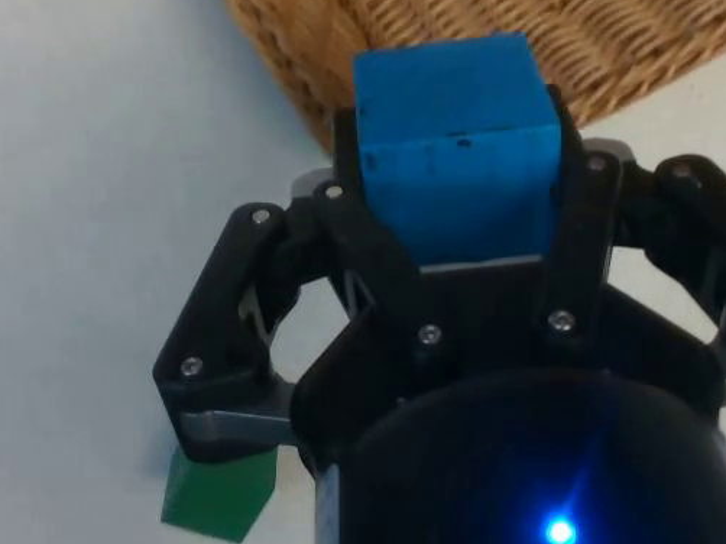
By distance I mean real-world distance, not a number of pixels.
Determine the distance from the spot at column 239, row 196 to the spot at column 61, row 125. A rough figure will do.
Roughly 0.09 meters.

Which is closer: the spot at column 567, row 49, the spot at column 239, row 196?
That's the spot at column 567, row 49.

Which of the spot at column 216, row 13 or the spot at column 162, row 227 is the shorter distance from the camera?
Pretty sure it's the spot at column 216, row 13.

